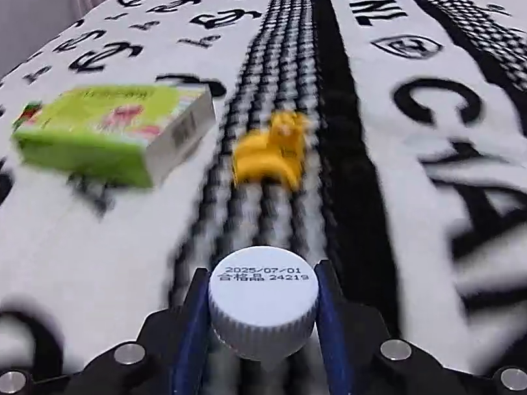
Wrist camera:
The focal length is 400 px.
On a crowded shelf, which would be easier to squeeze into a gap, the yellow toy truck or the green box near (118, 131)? the yellow toy truck
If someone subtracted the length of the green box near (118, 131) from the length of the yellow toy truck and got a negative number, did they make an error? no
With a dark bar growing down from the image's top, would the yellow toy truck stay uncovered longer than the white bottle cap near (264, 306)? no
